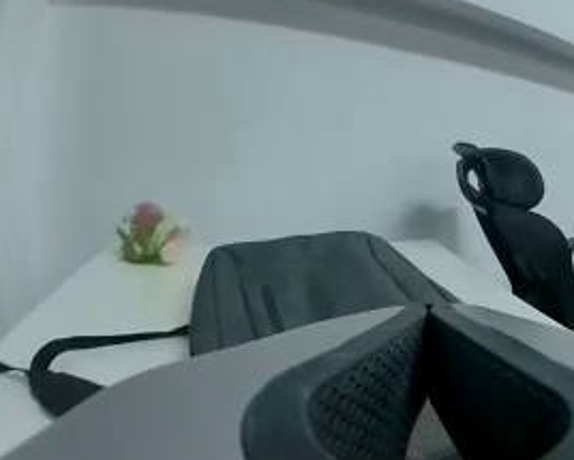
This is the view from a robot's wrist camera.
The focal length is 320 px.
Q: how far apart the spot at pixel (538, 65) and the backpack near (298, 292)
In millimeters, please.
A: Close to 1267 mm.
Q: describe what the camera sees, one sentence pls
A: A dark grey backpack lies on a white table with a small bunch of flowers behind it and a black office chair to the right, with the dark gripper fingers in the foreground.
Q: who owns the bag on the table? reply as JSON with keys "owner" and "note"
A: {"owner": null, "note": "can't tell who owns it from the photo"}
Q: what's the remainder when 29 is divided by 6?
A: The remainder is 5
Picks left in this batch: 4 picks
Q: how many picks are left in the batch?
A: 4 picks
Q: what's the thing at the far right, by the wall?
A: It's a black office chair with a headrest.
